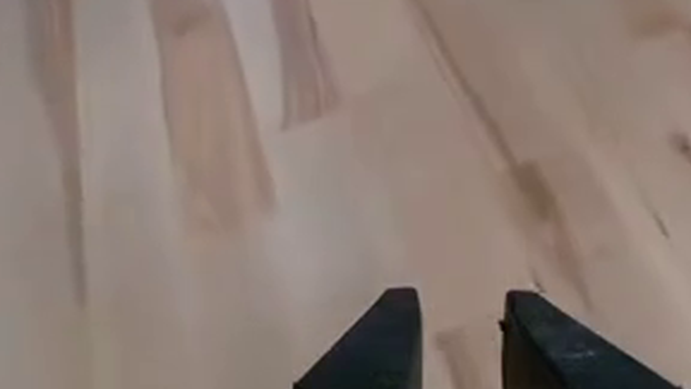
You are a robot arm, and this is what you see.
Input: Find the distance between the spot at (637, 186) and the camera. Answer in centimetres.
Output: 31.3 centimetres
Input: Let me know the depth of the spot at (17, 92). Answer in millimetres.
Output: 428 millimetres
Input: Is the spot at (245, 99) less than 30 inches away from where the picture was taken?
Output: yes
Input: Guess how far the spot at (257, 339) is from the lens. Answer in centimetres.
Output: 30.5 centimetres
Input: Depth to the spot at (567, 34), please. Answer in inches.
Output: 14.7 inches
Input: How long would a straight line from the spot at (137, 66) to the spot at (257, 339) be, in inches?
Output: 7.4 inches
